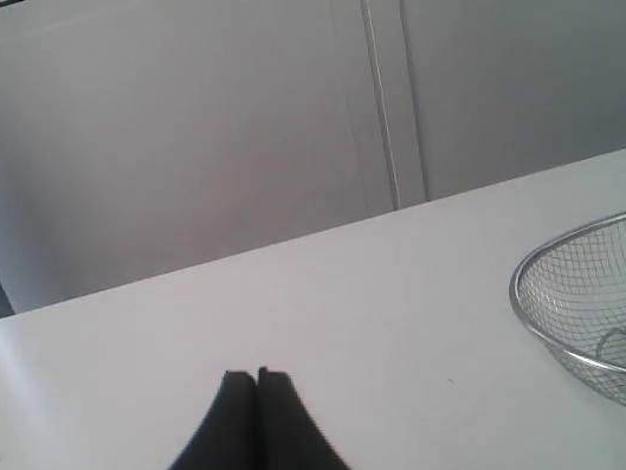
Approach-axis distance from fingertips to the basket at (569, 289), please.
Options: 13 cm | 20 cm | 45 cm | 30 cm
30 cm
How far apart sideways are the gripper tips and the basket at (569, 289), and in what direction?
Options: right 24 cm | left 24 cm
right 24 cm
